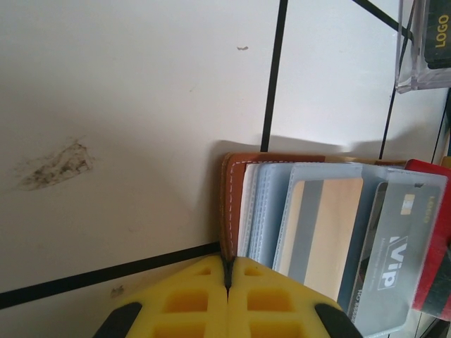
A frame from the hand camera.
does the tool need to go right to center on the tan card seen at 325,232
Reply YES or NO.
YES
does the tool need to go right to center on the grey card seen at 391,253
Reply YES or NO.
YES
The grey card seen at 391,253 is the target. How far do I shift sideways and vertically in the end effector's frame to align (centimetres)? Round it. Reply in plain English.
To center the grey card seen at 391,253 on the tool axis, the gripper moves 8 centimetres right and 3 centimetres down.
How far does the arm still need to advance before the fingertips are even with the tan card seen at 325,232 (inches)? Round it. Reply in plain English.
Measured along the approach axis, the fingertips are short of the tan card seen at 325,232 by 1 inch.
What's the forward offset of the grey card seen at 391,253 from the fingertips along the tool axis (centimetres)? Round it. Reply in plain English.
Along where the gripper points, the separation between its tips and the grey card seen at 391,253 is 4 centimetres.
